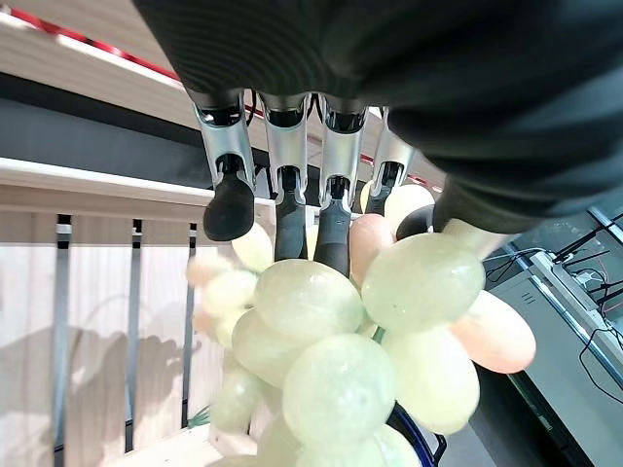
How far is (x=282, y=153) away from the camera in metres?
0.13

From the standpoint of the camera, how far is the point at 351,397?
0.07 meters

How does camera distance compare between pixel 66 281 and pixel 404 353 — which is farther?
pixel 66 281

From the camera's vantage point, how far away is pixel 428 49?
0.05m

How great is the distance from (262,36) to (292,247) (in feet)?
0.26

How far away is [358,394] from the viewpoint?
76 mm

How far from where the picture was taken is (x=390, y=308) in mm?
85

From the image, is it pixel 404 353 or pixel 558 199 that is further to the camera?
pixel 404 353

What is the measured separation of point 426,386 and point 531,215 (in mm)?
53

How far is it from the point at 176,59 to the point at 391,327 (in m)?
0.09

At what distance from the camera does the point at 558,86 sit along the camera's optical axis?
4.8 cm

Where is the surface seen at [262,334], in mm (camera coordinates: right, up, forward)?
(-16, -24, 89)

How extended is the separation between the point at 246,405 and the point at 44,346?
15.20 inches

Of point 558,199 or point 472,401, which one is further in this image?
point 472,401

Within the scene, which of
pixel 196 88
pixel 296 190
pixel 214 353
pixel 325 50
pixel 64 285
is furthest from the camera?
pixel 214 353

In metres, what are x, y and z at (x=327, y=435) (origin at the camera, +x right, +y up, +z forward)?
(0.002, -0.045, 0.075)

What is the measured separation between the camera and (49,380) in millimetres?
349

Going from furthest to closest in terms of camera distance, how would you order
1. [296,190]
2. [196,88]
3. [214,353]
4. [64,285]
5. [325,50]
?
[214,353] > [64,285] > [296,190] > [196,88] > [325,50]

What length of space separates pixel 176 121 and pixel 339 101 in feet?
0.88

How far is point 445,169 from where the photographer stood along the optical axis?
0.241 ft

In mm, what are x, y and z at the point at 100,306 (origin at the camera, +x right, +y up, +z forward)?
(-268, -67, 376)

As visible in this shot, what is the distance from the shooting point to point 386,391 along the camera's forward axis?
8.1 centimetres

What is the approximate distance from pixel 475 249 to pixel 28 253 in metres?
0.43
